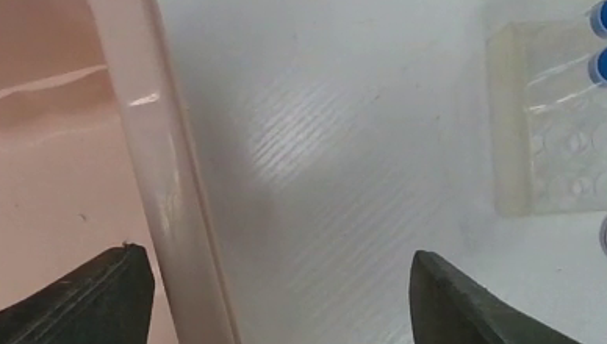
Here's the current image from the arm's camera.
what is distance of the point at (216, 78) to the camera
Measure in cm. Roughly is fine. About 29 cm
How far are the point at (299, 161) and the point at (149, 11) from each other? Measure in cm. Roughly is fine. About 15 cm
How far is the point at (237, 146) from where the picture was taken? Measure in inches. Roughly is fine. About 12 in
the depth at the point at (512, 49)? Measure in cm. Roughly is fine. About 29 cm
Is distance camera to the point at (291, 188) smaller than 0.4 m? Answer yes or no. Yes
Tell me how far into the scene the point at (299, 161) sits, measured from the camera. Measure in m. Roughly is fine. About 0.29 m
